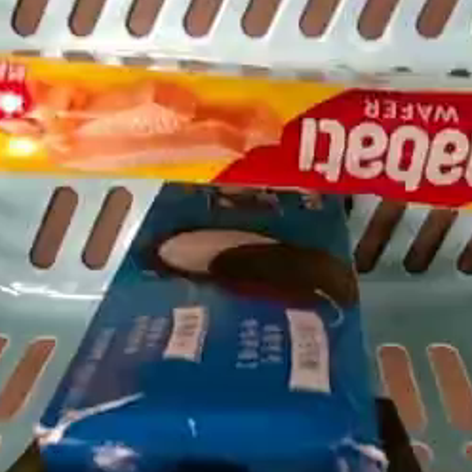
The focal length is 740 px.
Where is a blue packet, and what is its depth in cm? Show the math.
Location: (219, 368)
Opposite edges: (79, 348), (368, 365)
Apparent span = √((368 - 79)² + (365 - 348)²) = 289 px
Real span ≈ 5.1 cm
Depth = focal length × real span / apparent span = 740 × 5.1 / 289 = 13.1 cm
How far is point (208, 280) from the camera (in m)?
0.159
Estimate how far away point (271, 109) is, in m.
0.184
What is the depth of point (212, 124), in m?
0.185
